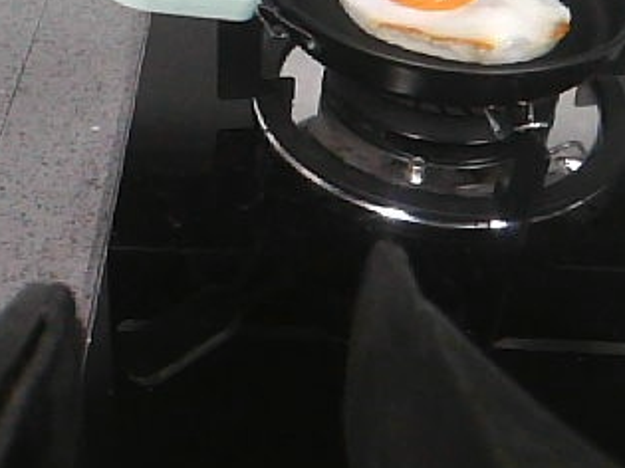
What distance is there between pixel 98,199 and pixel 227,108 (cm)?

about 8.4 centimetres

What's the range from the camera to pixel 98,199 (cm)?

about 42.1 centimetres

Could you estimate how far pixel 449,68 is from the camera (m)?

about 0.354 metres

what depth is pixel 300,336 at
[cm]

about 37.2 centimetres

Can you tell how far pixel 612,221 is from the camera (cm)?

about 43.0 centimetres

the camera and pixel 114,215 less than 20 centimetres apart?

no

